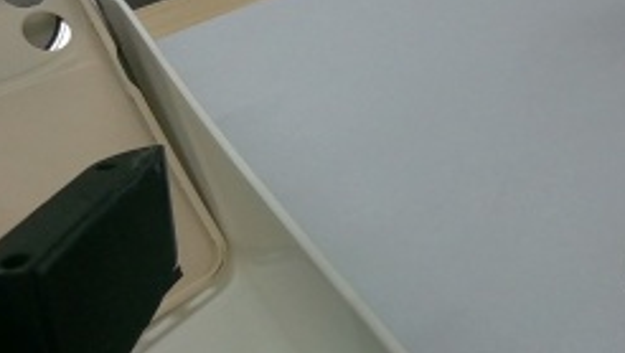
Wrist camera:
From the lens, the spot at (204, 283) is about 24.4 cm away.
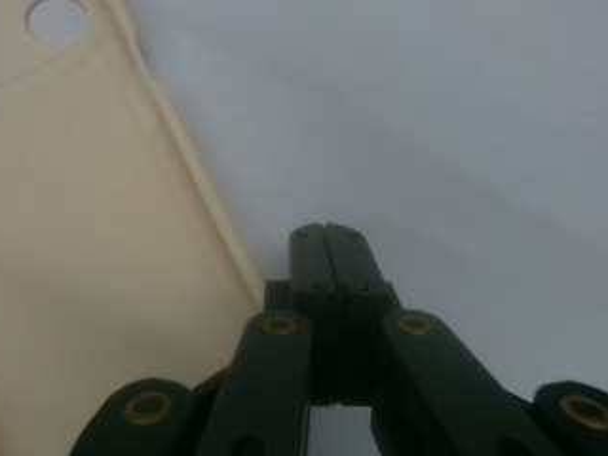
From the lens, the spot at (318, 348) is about 7.5 cm away.
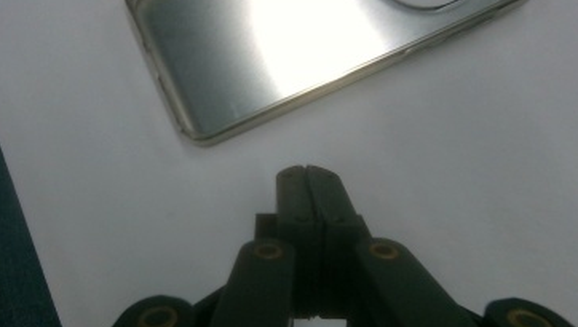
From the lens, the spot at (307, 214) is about 7.9 cm away.
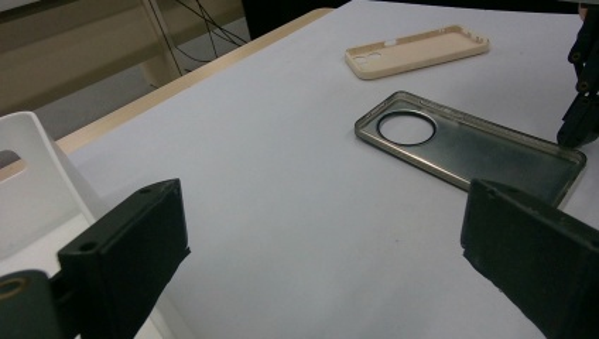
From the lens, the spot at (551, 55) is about 35.1 cm away.
